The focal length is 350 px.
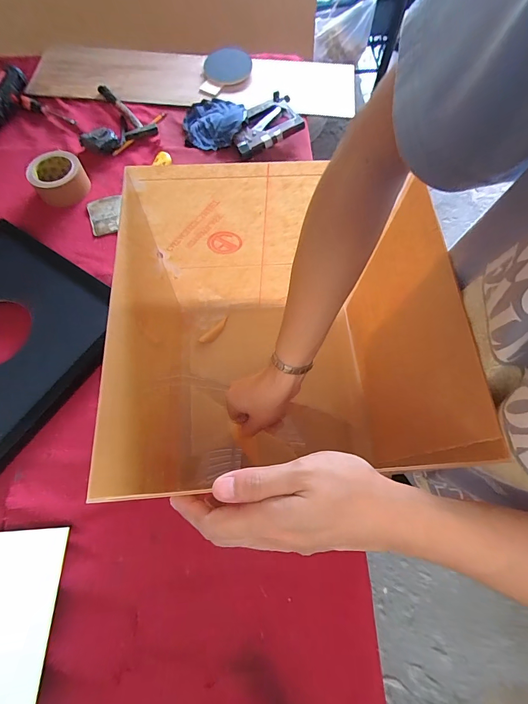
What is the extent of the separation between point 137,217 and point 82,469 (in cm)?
38.7

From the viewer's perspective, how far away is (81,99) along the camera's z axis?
0.866m

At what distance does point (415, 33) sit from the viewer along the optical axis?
0.703 ft

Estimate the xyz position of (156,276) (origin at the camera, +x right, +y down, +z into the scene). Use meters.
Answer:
(-0.163, -0.114, 0.526)

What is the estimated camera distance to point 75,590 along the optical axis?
472 millimetres

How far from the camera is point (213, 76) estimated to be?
896 mm

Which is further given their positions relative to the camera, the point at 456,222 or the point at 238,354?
the point at 238,354

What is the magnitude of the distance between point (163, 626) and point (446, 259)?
565mm

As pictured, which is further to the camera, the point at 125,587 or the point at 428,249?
the point at 125,587

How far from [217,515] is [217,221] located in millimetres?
331

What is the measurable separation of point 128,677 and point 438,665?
1.078m

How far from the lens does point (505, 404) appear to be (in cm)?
26.0

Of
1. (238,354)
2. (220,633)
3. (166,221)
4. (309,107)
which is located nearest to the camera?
(166,221)

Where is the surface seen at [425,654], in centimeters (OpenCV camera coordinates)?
(49.7, 93.0, 106.2)

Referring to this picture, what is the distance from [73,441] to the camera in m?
0.550

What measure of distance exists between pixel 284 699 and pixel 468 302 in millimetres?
528

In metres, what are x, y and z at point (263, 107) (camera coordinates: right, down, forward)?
(-0.002, -0.569, 0.806)

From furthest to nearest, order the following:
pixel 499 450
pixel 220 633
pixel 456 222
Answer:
pixel 220 633 → pixel 456 222 → pixel 499 450

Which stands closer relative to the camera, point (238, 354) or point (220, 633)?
point (220, 633)

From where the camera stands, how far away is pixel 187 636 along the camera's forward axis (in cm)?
45.8

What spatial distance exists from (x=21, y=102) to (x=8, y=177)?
217 mm

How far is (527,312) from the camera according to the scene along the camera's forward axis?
0.721 feet

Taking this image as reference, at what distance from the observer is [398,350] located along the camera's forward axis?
0.451m
